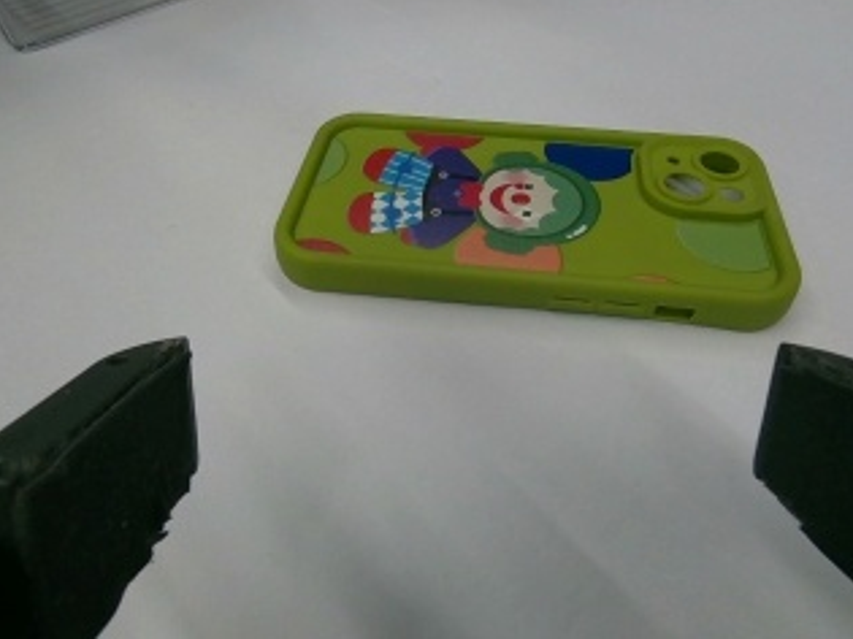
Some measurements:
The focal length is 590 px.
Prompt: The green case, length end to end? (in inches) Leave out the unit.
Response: 5.9

